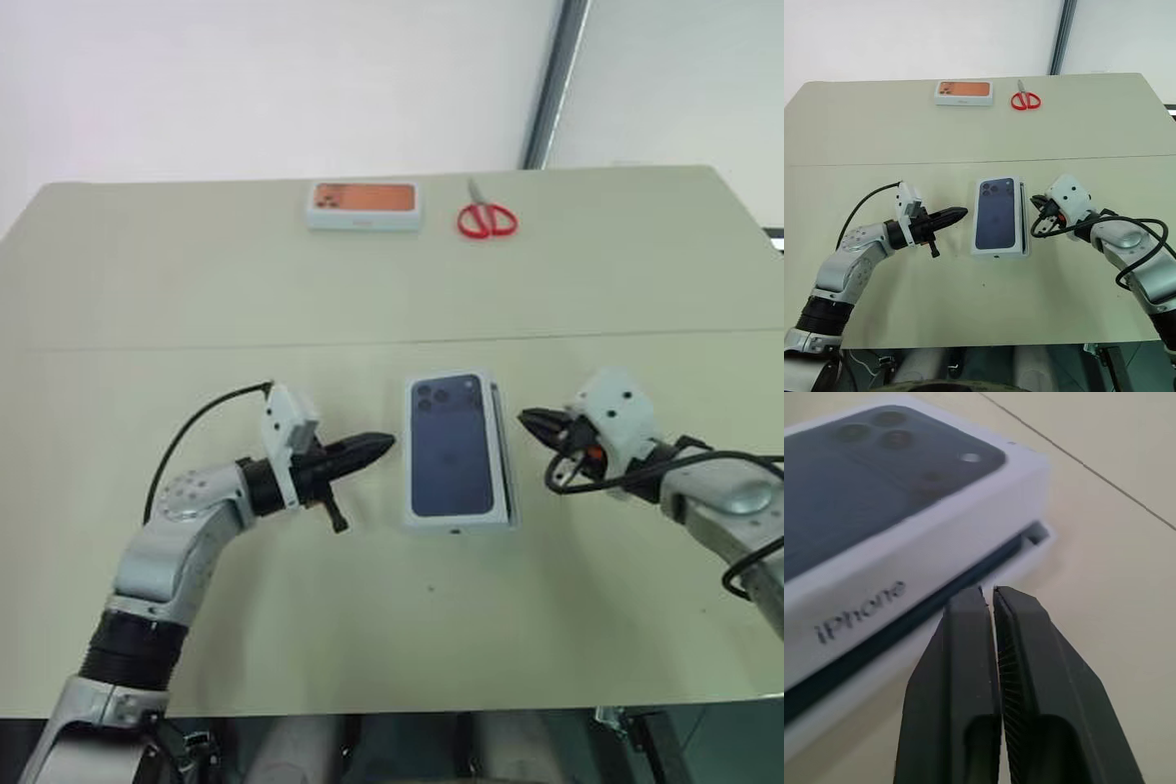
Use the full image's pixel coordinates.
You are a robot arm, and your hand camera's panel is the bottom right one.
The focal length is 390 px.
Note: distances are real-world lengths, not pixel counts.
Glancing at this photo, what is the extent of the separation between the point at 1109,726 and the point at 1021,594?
0.116ft

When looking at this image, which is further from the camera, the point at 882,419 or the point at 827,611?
the point at 882,419

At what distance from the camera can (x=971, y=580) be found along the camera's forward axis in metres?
0.130

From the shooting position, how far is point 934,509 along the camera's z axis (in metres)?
0.115

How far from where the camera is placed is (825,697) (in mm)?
102

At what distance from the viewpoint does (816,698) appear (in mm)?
101

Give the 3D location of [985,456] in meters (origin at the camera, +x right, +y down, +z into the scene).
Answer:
(0.002, -0.048, 0.138)

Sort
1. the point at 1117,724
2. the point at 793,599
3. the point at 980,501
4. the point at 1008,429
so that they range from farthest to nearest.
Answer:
the point at 1008,429, the point at 980,501, the point at 793,599, the point at 1117,724

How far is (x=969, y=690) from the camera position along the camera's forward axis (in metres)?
0.062

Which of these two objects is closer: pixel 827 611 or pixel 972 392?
pixel 827 611

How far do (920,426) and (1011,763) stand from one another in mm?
127

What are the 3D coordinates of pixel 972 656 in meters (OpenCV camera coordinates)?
(-0.001, 0.012, 0.068)

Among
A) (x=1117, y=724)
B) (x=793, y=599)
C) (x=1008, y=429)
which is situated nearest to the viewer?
(x=1117, y=724)

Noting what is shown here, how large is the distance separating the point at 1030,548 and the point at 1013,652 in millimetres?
91

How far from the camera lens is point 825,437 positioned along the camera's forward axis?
0.137 meters

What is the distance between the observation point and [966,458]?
137 mm

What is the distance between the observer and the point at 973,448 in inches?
5.59

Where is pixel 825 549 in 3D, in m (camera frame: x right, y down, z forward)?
(-0.040, -0.010, 0.098)

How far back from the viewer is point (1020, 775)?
6.6cm

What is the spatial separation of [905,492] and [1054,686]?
0.261 feet

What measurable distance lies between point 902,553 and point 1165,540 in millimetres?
142

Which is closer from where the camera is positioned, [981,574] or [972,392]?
[981,574]

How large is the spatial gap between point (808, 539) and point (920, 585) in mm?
34
